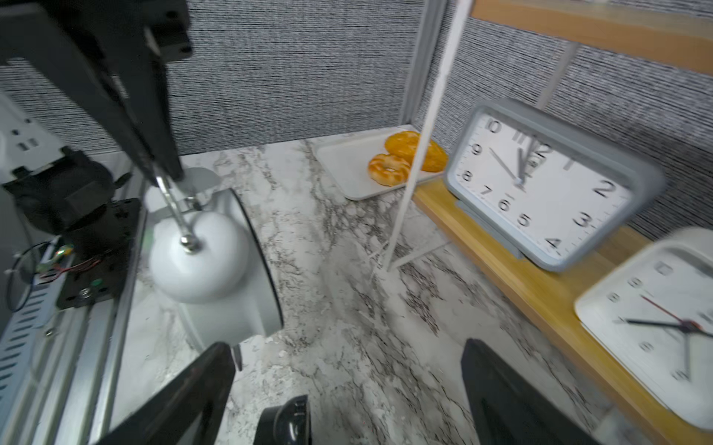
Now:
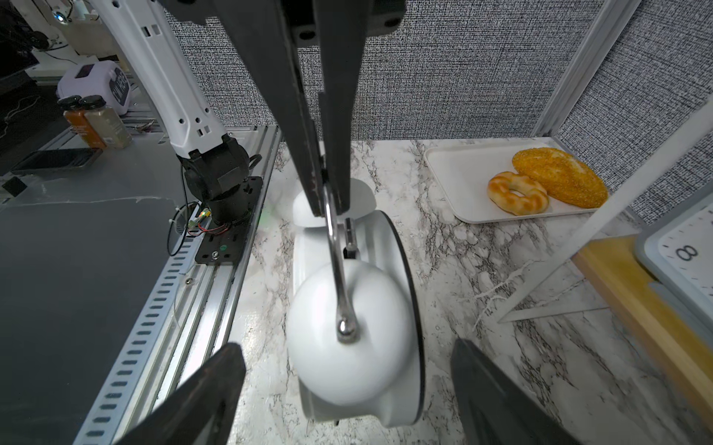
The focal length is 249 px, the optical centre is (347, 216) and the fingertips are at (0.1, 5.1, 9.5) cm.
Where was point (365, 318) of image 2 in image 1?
[205, 237]
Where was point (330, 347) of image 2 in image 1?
[182, 261]
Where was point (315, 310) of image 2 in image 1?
[169, 245]
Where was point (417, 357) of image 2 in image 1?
[261, 265]
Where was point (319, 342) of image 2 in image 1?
[175, 261]
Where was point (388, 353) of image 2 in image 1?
[224, 254]
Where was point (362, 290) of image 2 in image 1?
[201, 223]
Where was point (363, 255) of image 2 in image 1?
[206, 208]
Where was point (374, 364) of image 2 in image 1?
[215, 262]
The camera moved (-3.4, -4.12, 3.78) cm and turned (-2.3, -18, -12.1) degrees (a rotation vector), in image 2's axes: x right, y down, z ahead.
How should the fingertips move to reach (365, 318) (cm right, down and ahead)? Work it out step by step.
In image 1: (205, 237)
Lens distortion: small
Without the rotation = (205, 237) rotated by (2.3, 18, 12.1) degrees = (295, 206)
Parallax in y = 206 - 318 = -112 px
Pixels from centre = 206 - 216 = -10 px
Depth = (focal length × move down - pixels from centre × move ahead) / parallax = (249 × (-4.12) - (-10) × 3.78) / (-112) = (-1025.88 - (-37.8)) / (-112) = -988.08 / (-112) = 8.8 cm
Right of the camera ≈ 0.6 cm
Down from the camera ≈ 3.4 cm
From the fingertips = (right, down, depth) - fingertips = (0.6, 3.4, 8.8) - (0.1, 5.1, 9.5) = (0.5, -1.7, -0.7) cm
Would the fingertips close on that exact spot? maybe
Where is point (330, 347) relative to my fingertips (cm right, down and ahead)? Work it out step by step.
In image 1: (182, 261)
Lens distortion: small
Without the rotation = (182, 261) rotated by (2.3, 18, 12.1) degrees = (274, 222)
Parallax in y = 222 - 347 = -125 px
Pixels from centre = 222 - 216 = 6 px
Depth = (focal length × move down - pixels from centre × move ahead) / parallax = (249 × (-4.12) - 6 × 3.78) / (-125) = (-1025.88 - 22.68) / (-125) = -1048.56 / (-125) = 8.4 cm
Right of the camera ≈ -0.6 cm
Down from the camera ≈ 4.1 cm
From the fingertips = (right, down, depth) - fingertips = (-0.6, 4.1, 8.4) - (0.1, 5.1, 9.5) = (-0.7, -1.0, -1.1) cm
Would the fingertips close on that exact spot? maybe
